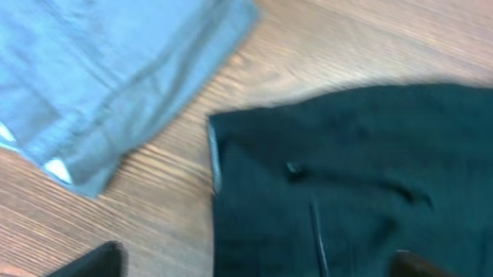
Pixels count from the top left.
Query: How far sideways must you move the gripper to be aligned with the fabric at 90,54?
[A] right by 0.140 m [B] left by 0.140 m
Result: [B]
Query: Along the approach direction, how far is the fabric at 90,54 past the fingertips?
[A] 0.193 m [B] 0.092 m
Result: [A]
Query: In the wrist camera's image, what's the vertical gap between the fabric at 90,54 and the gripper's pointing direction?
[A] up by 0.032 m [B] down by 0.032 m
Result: [A]
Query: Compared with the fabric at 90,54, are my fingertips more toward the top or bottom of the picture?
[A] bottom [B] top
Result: [A]
